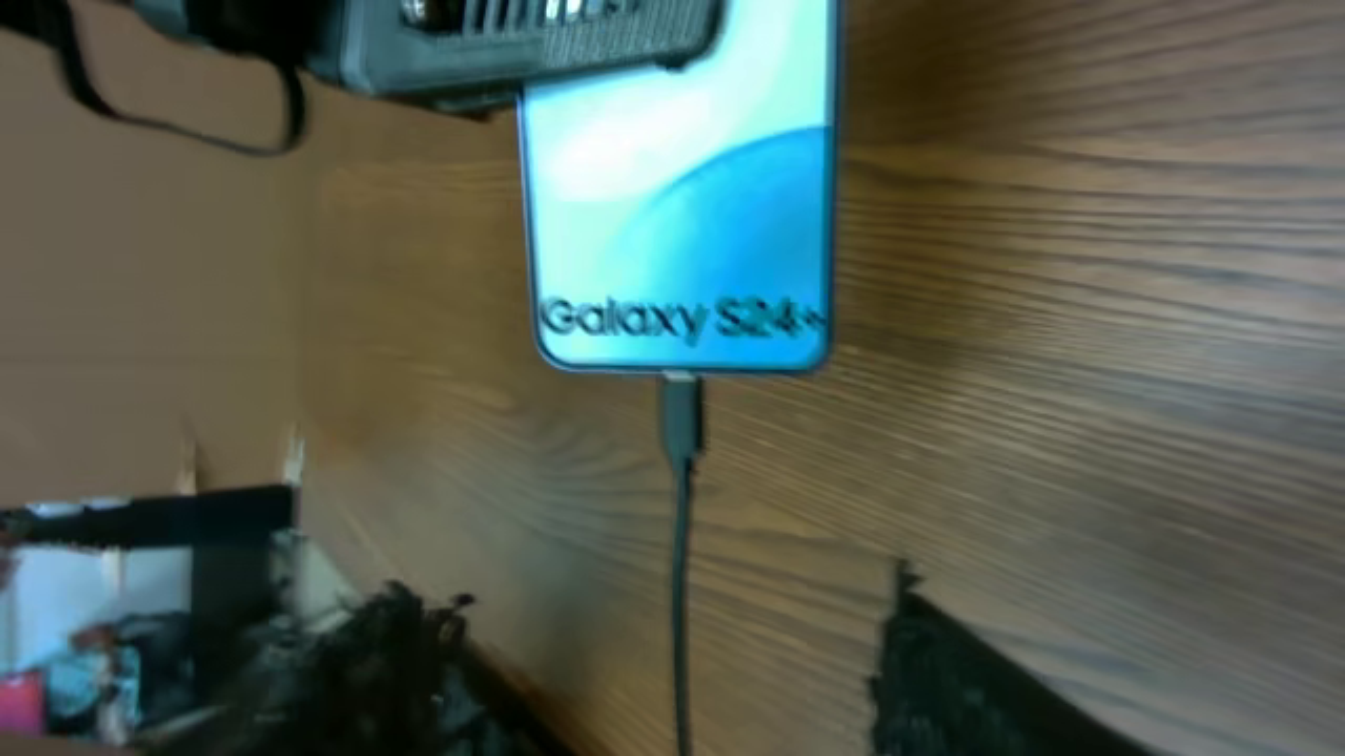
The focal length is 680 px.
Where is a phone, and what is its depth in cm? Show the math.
Location: (679, 158)
Opposite edges: (525, 183), (832, 187)
Size in pixels = √((832 - 525)² + (187 - 183)²) = 307 px
Actual size ≈ 7.3 cm
Distance from the camera = focal length · actual size / size in pixels = 680 · 7.3 / 307 = 16.2 cm
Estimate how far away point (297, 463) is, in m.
0.800
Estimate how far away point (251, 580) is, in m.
3.226
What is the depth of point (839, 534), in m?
0.291
